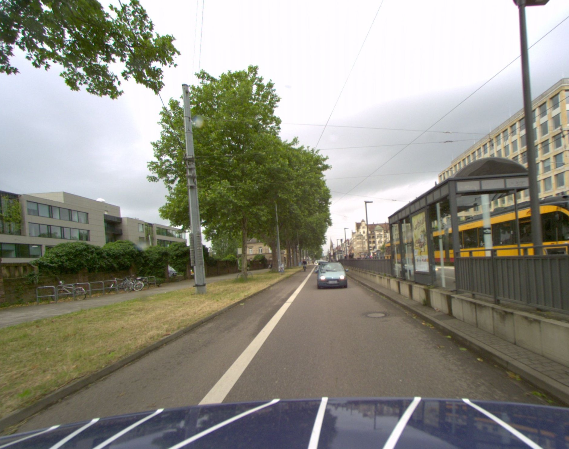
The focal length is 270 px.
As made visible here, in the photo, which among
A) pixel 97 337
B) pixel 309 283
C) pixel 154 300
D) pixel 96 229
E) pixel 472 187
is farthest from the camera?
pixel 96 229

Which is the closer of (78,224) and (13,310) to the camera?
(13,310)

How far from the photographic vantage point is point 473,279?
15.4 feet

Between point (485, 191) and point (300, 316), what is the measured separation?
5744 millimetres

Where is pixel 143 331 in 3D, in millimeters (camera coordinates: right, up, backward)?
(-3502, -2742, -7300)

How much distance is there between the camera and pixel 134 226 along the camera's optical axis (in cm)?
8147

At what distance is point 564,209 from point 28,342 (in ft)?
62.5

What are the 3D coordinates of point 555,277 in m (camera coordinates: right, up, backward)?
(3.36, -0.63, -2.86)

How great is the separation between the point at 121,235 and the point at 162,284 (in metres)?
60.4

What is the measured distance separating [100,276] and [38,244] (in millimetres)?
45894

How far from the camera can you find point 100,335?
23.7 feet

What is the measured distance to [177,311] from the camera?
1012 centimetres

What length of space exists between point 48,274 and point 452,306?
2071 centimetres

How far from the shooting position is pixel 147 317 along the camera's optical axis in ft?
30.6

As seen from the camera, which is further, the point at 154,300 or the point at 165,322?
the point at 154,300

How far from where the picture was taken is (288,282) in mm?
20669

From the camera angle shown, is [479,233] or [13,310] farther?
[479,233]

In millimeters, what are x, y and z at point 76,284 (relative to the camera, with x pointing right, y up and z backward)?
(-12599, -3868, -18832)

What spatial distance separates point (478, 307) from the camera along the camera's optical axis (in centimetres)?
447

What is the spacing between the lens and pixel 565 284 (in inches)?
106

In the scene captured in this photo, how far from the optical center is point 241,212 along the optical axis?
2352 centimetres

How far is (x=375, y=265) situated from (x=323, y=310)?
663 cm

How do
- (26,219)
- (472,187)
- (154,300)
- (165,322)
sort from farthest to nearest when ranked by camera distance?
(26,219) > (154,300) > (165,322) > (472,187)
